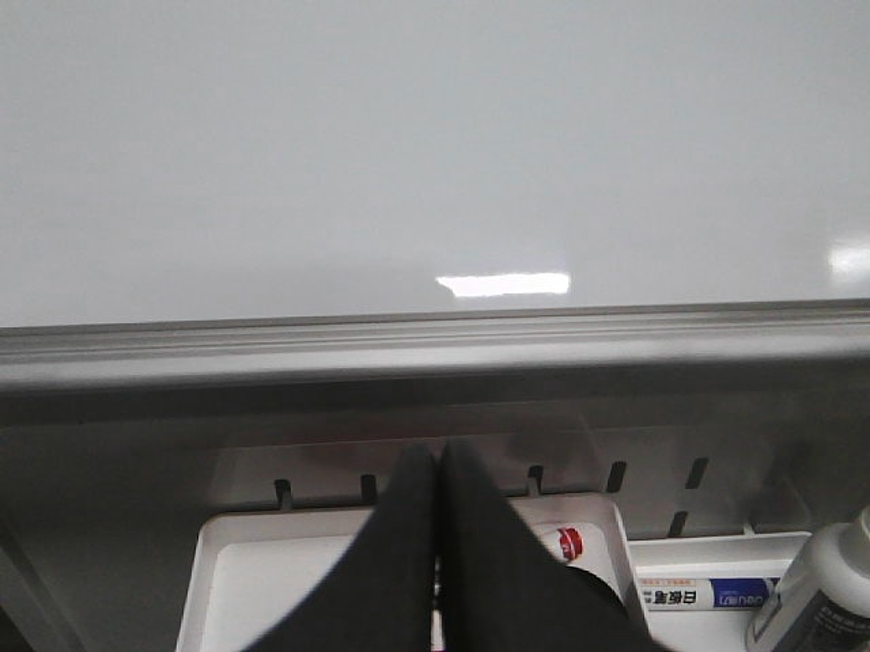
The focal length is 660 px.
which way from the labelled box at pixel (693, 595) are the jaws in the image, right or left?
Left.
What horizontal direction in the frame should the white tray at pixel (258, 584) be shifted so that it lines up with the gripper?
Right.
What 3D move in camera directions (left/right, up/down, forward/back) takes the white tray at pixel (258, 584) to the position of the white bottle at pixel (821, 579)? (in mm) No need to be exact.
241 mm to the right, 16 mm up and 34 mm back.
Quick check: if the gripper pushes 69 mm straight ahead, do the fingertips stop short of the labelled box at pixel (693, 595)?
Yes.
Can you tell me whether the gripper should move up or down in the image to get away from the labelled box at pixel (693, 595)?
Up.
